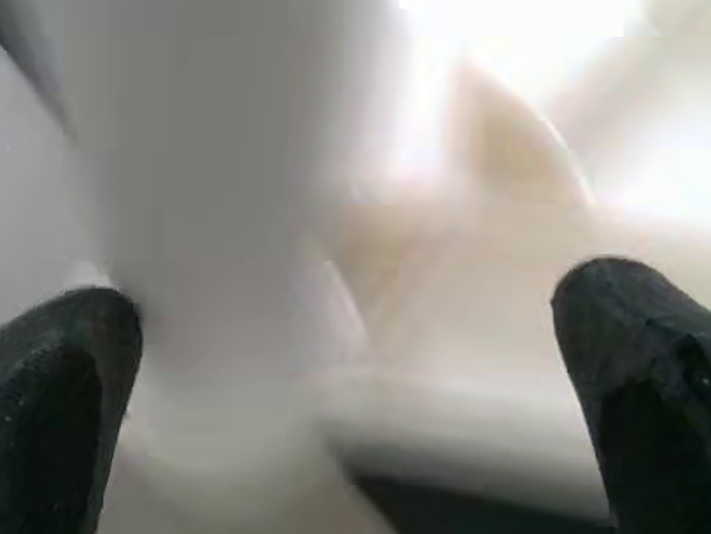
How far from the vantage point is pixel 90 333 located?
0.082 m

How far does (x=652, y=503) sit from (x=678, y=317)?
0.78 inches

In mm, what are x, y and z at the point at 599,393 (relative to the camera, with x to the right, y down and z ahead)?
(29, 15, 90)

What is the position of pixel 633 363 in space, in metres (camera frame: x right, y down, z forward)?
(0.030, 0.010, 0.081)

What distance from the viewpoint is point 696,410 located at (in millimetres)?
70

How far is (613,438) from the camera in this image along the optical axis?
0.087 metres

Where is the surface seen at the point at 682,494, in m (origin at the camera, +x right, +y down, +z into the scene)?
(0.032, 0.022, 0.074)

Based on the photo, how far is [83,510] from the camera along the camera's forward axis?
0.084m

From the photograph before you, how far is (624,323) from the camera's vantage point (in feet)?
0.276

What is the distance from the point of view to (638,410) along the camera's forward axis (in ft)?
0.264

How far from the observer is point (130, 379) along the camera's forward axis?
3.94 inches

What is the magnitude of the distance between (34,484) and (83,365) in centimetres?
1.4

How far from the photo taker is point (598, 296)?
0.303 feet

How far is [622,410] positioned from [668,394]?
10 millimetres

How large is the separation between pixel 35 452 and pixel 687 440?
6.3 cm

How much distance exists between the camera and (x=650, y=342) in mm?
78
